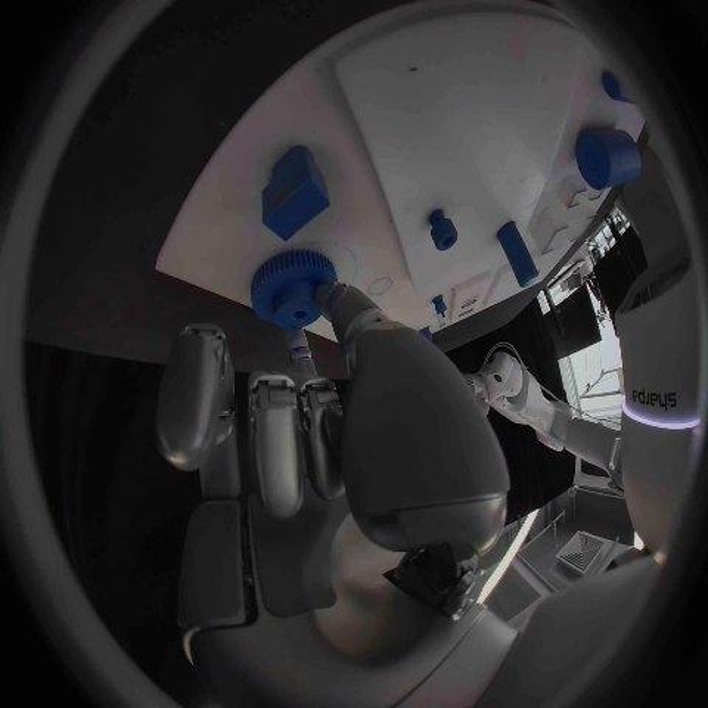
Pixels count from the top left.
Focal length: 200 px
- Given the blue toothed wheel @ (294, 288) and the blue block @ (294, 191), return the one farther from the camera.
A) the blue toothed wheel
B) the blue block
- A) the blue toothed wheel
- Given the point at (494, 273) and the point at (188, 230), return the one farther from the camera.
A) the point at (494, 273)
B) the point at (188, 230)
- A) the point at (494, 273)
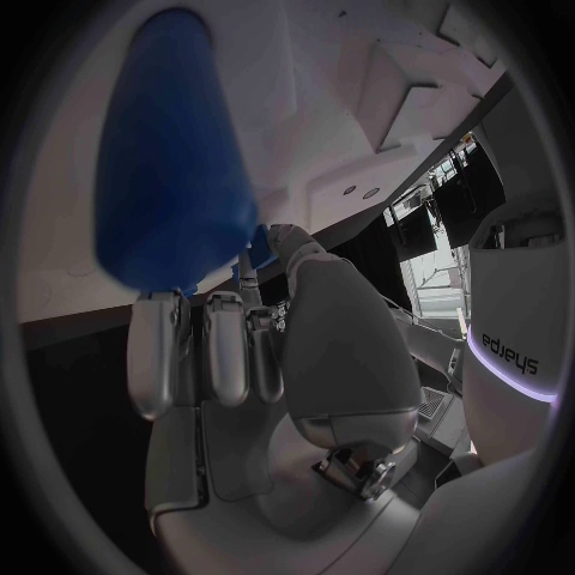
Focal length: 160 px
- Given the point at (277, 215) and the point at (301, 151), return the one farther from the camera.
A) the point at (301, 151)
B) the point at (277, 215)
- B) the point at (277, 215)
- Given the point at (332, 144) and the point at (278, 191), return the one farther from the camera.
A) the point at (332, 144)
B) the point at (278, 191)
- B) the point at (278, 191)
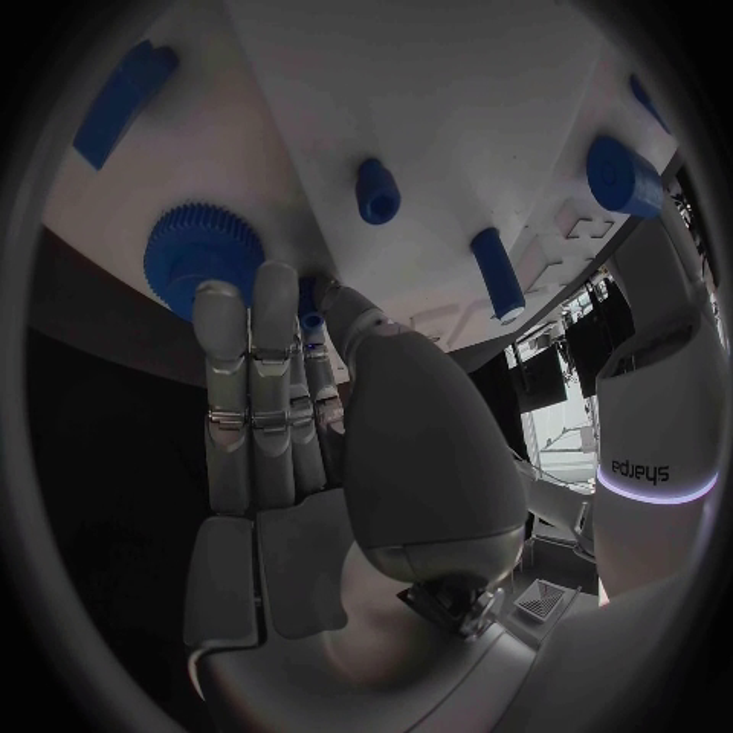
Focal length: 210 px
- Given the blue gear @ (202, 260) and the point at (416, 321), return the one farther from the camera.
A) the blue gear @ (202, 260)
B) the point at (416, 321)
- B) the point at (416, 321)
